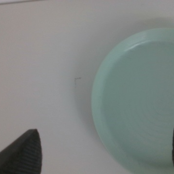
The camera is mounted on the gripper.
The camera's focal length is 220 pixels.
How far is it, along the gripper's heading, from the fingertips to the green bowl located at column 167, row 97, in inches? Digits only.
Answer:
6.7
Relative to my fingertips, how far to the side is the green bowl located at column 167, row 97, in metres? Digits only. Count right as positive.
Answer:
+0.084
